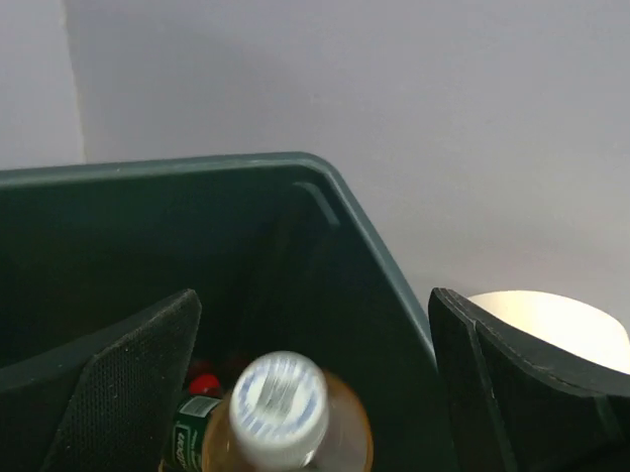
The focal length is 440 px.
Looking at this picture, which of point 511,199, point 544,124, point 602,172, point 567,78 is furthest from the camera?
point 511,199

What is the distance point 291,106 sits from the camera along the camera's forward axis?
38.1 cm

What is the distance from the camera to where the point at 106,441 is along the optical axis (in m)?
0.09

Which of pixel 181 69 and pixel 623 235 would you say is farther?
pixel 623 235

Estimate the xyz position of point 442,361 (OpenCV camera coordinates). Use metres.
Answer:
(0.040, 0.039, 0.133)

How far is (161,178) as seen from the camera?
9.15 inches

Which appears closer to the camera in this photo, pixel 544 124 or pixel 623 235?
pixel 544 124

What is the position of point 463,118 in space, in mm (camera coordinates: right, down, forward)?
(125, -98, 361)

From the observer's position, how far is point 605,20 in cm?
29.0

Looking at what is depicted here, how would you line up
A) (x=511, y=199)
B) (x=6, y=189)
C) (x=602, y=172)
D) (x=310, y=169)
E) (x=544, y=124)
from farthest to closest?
(x=511, y=199), (x=602, y=172), (x=544, y=124), (x=310, y=169), (x=6, y=189)

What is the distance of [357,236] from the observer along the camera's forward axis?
0.25 m

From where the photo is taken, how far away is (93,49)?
373mm

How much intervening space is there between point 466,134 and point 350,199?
0.17 metres

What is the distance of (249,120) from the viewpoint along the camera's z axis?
40.0 centimetres

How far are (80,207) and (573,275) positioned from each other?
1.613 feet

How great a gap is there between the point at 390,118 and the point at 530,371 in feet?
1.06

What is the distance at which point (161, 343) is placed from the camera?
118 mm

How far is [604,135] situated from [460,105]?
12.3 cm

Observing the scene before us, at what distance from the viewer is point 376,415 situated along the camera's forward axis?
25.4cm

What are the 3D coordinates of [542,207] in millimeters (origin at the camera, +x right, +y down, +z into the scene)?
(222, -28, 416)

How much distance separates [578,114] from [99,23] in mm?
389

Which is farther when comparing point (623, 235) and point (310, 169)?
point (623, 235)

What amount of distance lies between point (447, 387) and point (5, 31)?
35.0 cm
